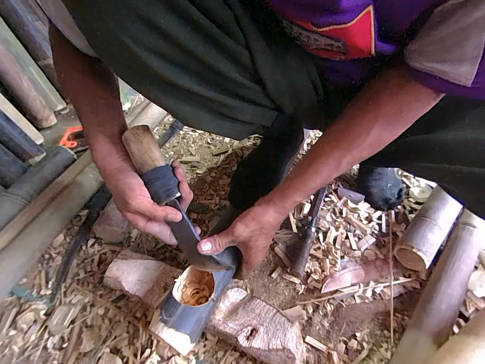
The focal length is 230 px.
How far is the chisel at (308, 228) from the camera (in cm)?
49.9
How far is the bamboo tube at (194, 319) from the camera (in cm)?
35.0
